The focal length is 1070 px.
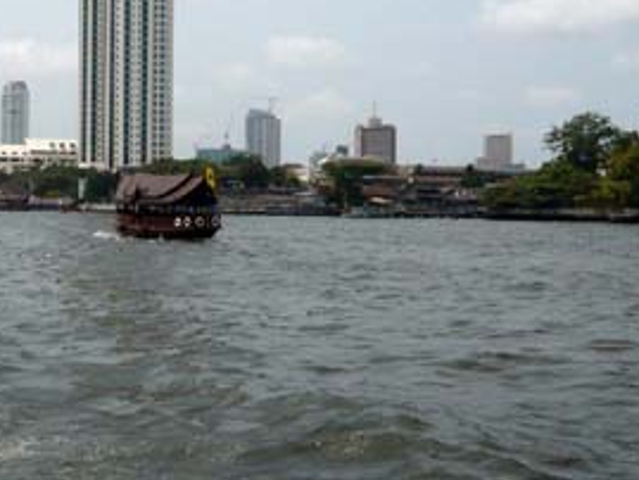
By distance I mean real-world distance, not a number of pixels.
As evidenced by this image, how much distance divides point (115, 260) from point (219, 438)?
37831 millimetres

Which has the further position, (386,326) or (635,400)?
(386,326)

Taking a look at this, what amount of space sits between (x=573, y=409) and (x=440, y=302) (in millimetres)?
16875

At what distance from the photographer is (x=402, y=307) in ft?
104

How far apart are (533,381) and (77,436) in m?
8.58

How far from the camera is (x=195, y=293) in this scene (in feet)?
112

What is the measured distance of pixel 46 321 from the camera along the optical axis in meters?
26.1

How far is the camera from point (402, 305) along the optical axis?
32.3 m

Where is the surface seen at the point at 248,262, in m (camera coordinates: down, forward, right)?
(1.10, 52.03, -3.50)

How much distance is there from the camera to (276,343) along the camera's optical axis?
23.1 metres

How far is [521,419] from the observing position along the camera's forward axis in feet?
50.3

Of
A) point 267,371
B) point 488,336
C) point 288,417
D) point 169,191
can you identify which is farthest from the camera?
point 169,191

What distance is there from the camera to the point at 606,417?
51.6 ft

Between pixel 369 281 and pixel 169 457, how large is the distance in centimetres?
2962

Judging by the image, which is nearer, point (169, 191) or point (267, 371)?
point (267, 371)

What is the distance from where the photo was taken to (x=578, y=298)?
35001 mm

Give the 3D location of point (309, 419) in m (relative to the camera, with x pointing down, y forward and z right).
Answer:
(2.43, 14.71, -0.14)

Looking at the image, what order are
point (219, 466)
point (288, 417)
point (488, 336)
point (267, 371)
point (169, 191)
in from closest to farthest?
point (219, 466), point (288, 417), point (267, 371), point (488, 336), point (169, 191)

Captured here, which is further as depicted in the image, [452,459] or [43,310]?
[43,310]

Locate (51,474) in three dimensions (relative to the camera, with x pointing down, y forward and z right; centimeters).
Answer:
(250, 1141, -287)

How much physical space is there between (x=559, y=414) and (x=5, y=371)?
9.27 meters

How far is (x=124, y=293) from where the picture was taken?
33412 millimetres

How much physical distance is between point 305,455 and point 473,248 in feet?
195
